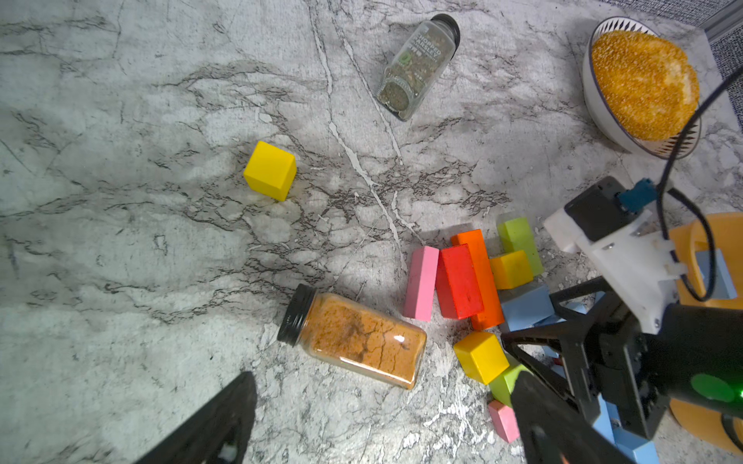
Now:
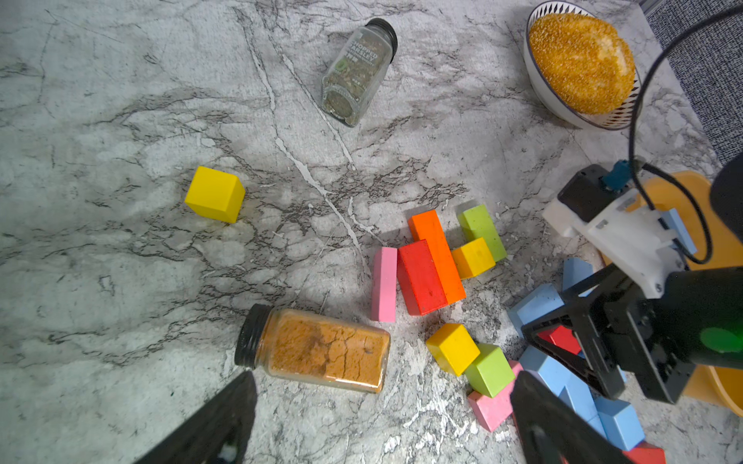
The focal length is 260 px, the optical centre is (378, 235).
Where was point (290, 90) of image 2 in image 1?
[347, 76]
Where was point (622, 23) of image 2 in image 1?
[685, 49]
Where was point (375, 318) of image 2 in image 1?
[409, 315]
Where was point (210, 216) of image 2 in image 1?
[262, 191]
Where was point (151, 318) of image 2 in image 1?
[199, 282]
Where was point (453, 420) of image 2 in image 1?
[472, 426]
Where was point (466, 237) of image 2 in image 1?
[504, 247]
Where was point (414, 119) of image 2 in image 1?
[465, 121]
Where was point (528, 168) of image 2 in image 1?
[572, 186]
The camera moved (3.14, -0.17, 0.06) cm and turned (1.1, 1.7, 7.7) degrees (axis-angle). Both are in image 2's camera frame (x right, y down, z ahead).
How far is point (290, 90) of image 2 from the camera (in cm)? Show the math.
Match in image 1: (347, 76)
Lens distortion: small, but non-square pixels can throw off triangulation
Depth by eye ≈ 26.8 cm
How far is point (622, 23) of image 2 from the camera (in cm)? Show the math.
Match in image 1: (685, 49)
Lens distortion: small, but non-square pixels can throw off triangulation
Depth by eye ≈ 48.6 cm
